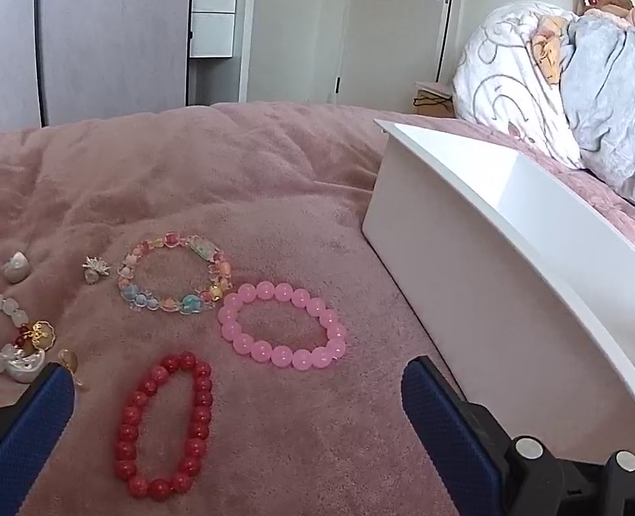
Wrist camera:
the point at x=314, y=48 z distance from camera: 231.7 centimetres.
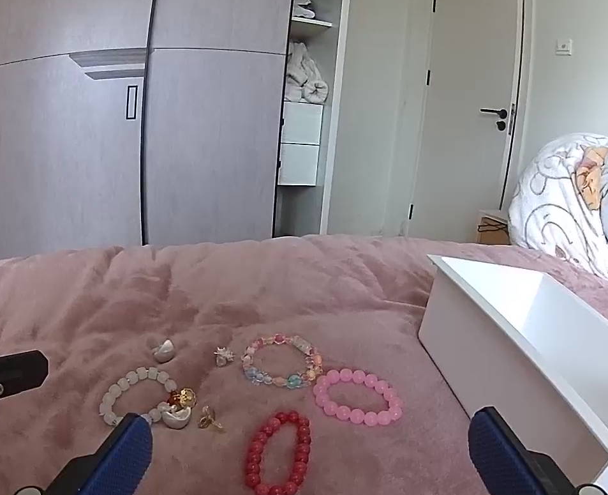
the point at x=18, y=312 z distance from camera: 36.4 centimetres.
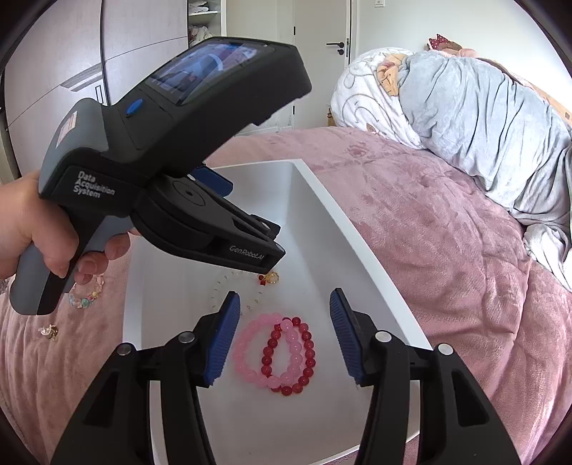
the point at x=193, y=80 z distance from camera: 6.2 centimetres.
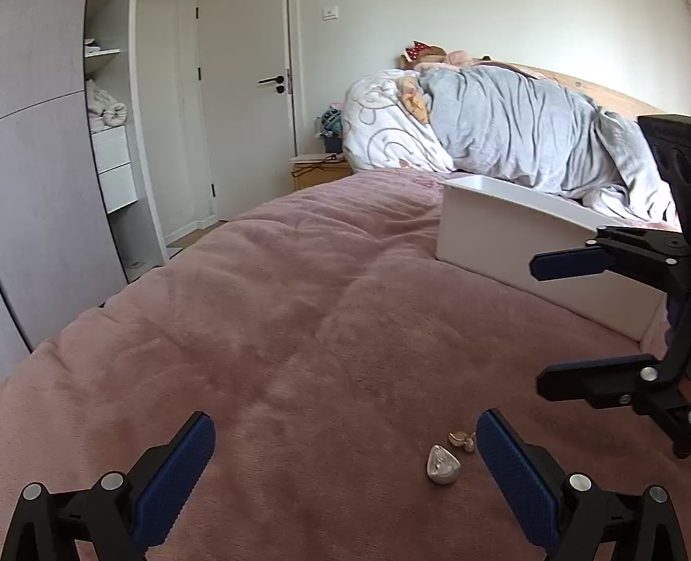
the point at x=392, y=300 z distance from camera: 29.5 centimetres.
